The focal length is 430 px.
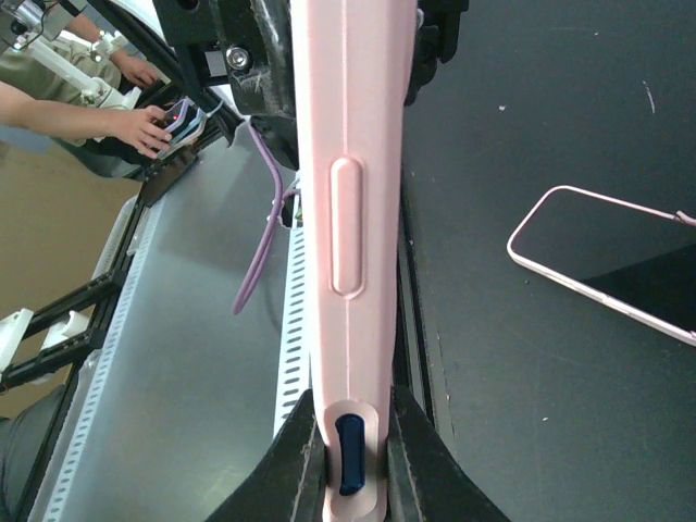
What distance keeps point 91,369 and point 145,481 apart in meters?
0.276

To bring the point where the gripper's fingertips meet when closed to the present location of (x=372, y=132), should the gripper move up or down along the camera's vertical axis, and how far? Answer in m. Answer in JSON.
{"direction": "up", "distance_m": 0.049}

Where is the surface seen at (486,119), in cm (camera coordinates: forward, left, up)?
(45.3, -15.3, 15.3)

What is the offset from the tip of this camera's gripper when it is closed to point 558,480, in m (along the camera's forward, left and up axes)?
(0.163, -0.129, -0.101)

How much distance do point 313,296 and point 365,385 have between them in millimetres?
18

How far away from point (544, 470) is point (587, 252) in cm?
15.5

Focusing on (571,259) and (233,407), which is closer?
(571,259)

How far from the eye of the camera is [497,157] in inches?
16.42

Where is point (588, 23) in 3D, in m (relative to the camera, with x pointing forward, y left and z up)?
(0.439, -0.256, 0.250)

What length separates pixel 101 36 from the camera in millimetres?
1150

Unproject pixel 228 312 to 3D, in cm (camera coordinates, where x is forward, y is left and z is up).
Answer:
(53.4, 14.4, -6.3)

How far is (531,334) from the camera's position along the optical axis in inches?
12.30

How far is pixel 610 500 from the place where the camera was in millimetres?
240

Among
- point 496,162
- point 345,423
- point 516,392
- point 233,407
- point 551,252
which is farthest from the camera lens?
point 233,407

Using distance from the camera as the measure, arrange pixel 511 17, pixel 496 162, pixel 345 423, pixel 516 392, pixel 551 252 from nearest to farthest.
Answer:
pixel 345 423
pixel 516 392
pixel 551 252
pixel 496 162
pixel 511 17

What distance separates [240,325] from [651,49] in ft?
1.631

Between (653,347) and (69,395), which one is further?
(69,395)

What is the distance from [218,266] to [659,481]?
52.3 centimetres

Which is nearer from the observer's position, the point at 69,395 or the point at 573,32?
the point at 573,32

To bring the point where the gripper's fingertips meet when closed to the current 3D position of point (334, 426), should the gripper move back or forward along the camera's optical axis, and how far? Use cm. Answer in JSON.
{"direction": "back", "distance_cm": 2.6}

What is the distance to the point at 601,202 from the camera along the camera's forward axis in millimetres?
327

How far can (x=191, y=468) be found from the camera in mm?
434

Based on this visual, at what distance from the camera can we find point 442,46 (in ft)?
0.517

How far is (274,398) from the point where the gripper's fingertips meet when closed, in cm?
34.7

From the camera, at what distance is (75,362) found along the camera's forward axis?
2.330 ft

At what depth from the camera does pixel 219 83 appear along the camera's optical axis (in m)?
0.157

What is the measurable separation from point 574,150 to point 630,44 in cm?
12.9
